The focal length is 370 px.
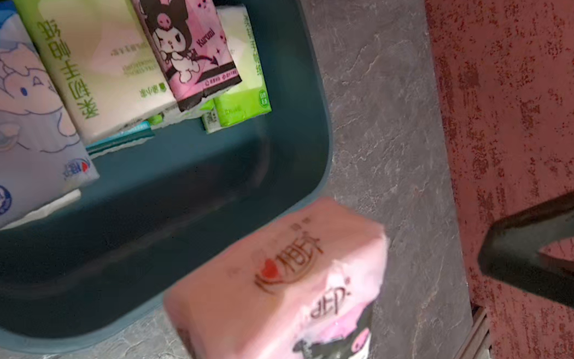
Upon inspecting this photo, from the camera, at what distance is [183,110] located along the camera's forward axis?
200 millimetres

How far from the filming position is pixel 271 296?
7.7cm

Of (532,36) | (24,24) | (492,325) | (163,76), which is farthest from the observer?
(492,325)

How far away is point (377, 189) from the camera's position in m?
0.464

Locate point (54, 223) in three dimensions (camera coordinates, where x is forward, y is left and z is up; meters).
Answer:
(0.189, 0.127, -0.023)

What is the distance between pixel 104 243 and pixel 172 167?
0.066m

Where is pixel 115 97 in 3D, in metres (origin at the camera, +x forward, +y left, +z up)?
(0.166, 0.079, 0.035)

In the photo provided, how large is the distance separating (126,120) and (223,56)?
73 mm

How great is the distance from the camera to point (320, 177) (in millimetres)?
271

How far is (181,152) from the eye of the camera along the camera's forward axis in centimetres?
25.5

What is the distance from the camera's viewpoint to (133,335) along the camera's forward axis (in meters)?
0.218

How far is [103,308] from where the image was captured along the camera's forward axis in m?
0.159

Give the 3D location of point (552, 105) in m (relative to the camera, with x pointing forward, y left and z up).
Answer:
(0.601, -0.394, 0.101)

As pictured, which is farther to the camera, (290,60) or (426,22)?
(426,22)

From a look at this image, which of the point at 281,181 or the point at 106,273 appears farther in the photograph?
the point at 281,181

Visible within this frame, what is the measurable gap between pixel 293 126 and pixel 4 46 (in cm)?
19.8

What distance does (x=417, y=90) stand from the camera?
0.575 metres

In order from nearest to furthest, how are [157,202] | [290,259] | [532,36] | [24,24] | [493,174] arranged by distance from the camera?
[290,259] → [24,24] → [157,202] → [532,36] → [493,174]

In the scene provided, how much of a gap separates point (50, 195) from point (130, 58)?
0.072 m

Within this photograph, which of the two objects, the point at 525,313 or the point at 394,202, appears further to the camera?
the point at 525,313

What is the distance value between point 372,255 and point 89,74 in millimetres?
141

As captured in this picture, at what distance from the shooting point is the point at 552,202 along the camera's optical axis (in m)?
0.111

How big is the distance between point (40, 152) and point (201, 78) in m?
0.092
